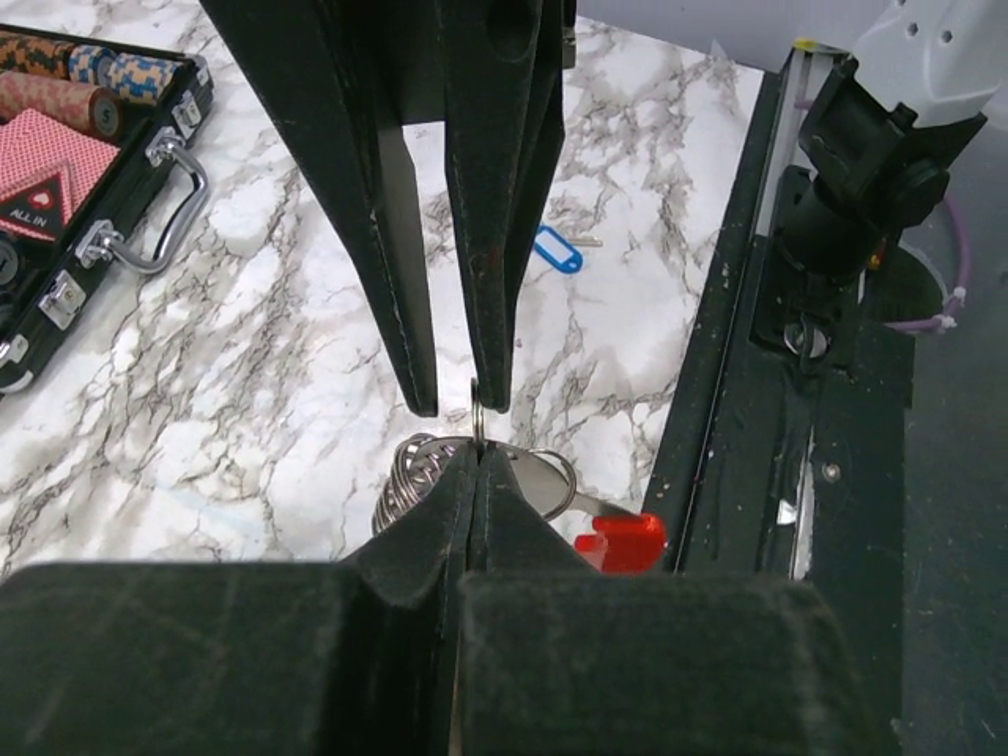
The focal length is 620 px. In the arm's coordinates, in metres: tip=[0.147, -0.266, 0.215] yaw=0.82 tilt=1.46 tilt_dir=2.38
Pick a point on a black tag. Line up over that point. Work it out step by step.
Black tag: pixel (33, 208)
Spot straight below the gripper: (464, 635)
Gap right in the image ≈ -0.295 m
Gap up in the image ≈ 0.255 m
Image right, in the arm's axes = (cos(yaw), sin(yaw)) = (cos(0.82), sin(0.82)) = (0.682, 0.731)
Image up, in the arm's axes = (-sin(yaw), cos(yaw)) = (-0.731, 0.682)
Move = gap right · image right + gap up · image up = -0.295 · (0.682, 0.731) + 0.255 · (-0.731, 0.682) = (-0.388, -0.042) m
Goal = tip + move = (0.147, -0.266) + (-0.388, -0.042) = (-0.241, -0.308) m
Length of the move = √((-0.388)² + (-0.042)²) = 0.390 m
Already lined up (within 0.02 m)? 0.390 ≥ 0.02, so no
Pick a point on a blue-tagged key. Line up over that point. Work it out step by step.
Blue-tagged key: pixel (555, 248)
Spot straight below the gripper: (464, 635)
Gap right in the image ≈ 0.057 m
Gap up in the image ≈ 0.270 m
Image right, in the arm's axes = (cos(yaw), sin(yaw)) = (cos(0.82), sin(0.82)) = (0.682, 0.731)
Image up, in the arm's axes = (-sin(yaw), cos(yaw)) = (-0.731, 0.682)
Move = gap right · image right + gap up · image up = 0.057 · (0.682, 0.731) + 0.270 · (-0.731, 0.682) = (-0.158, 0.226) m
Goal = tip + move = (0.147, -0.266) + (-0.158, 0.226) = (-0.011, -0.040) m
Length of the move = √((-0.158)² + 0.226²) = 0.276 m
Already lined up (within 0.02 m)? 0.276 ≥ 0.02, so no
